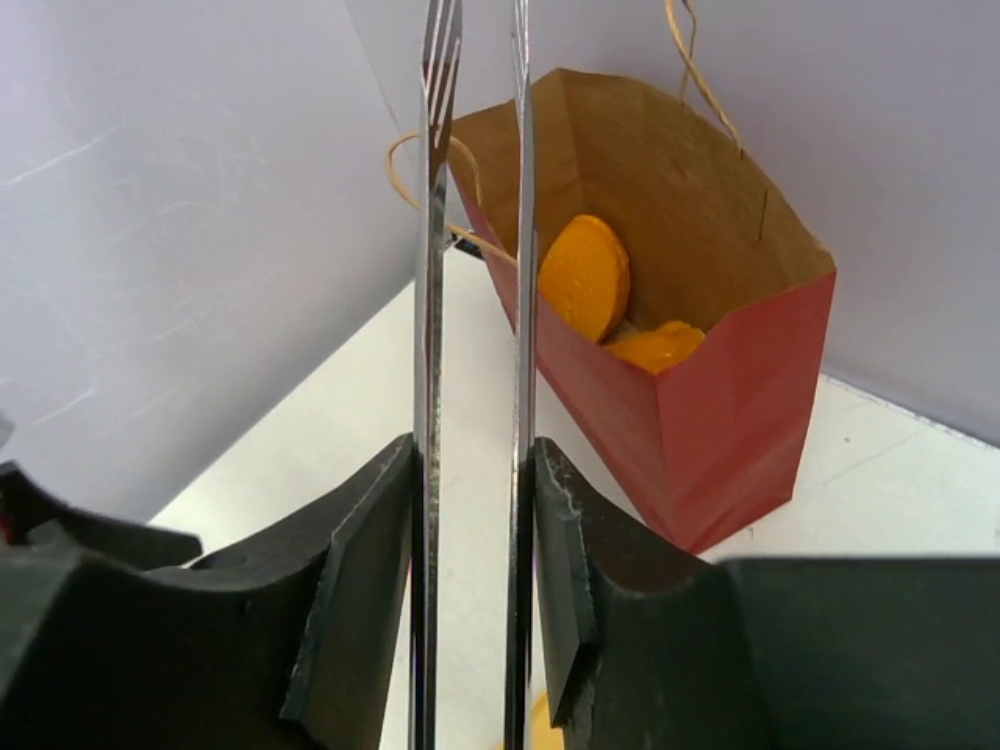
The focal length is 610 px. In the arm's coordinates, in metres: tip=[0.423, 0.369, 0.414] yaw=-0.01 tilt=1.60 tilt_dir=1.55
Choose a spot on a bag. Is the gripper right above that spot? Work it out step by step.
Bag: at (735, 407)
Going straight down, the gripper lands at: (474, 452)
Offset right in the picture ≈ 0.100 m
Offset up in the picture ≈ 0.144 m
Picture right, in the arm's axes = (cos(yaw), sin(yaw)) = (cos(-0.01), sin(-0.01)) = (1.000, -0.010)
Picture up, in the arm's axes = (-sin(yaw), cos(yaw)) = (0.010, 1.000)
Move = offset right * picture right + offset up * picture up = 0.100 * (1.000, -0.010) + 0.144 * (0.010, 1.000) = (0.101, 0.143) m
Goal = tip + move = (0.423, 0.369) + (0.101, 0.143) = (0.524, 0.512) m
Distance to move = sqrt(0.101^2 + 0.143^2) = 0.175 m
Lined up (within 0.02 m)? 0.175 >= 0.02, so no
